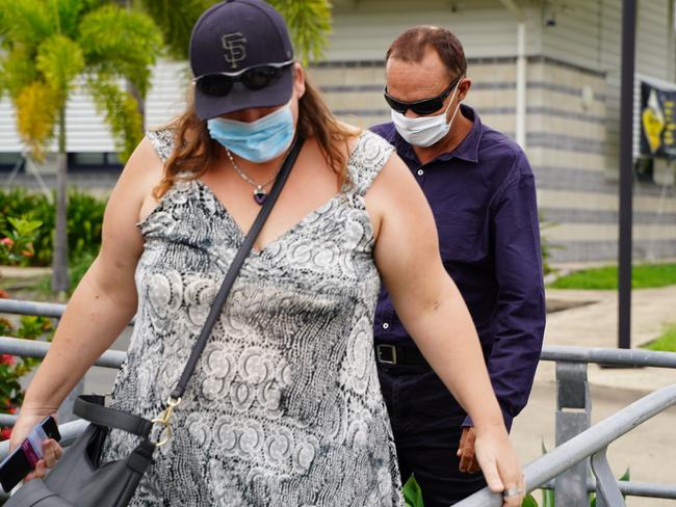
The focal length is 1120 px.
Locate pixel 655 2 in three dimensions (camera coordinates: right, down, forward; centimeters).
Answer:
(652, -515, 2295)

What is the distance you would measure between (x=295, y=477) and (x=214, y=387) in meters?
0.24

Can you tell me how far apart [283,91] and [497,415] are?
2.59ft

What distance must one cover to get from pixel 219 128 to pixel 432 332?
0.61 metres

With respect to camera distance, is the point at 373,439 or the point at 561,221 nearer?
the point at 373,439

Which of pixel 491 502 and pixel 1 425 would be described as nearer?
pixel 491 502

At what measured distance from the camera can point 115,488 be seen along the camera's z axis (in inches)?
79.3

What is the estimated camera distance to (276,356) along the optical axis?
218cm

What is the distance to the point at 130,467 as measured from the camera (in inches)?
80.1

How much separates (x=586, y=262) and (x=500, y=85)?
3.70m

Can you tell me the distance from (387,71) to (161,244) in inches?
46.8

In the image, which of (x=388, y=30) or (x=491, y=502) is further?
(x=388, y=30)

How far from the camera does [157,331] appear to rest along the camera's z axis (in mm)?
2225

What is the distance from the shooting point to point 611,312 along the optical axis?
1365cm

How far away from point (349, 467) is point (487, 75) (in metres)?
16.8

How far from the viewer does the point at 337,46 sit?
19250 mm

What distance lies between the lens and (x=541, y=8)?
18.3m

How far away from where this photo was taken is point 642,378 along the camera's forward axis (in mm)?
9188

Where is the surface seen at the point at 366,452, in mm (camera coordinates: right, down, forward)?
(58, 401, 2250)

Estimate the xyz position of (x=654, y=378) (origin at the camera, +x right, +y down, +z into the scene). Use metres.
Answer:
(2.58, 1.02, 9.13)

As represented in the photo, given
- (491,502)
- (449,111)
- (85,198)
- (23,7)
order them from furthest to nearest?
1. (85,198)
2. (23,7)
3. (449,111)
4. (491,502)

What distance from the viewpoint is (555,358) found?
3.45 meters

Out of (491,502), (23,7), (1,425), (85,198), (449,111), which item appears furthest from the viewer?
(85,198)
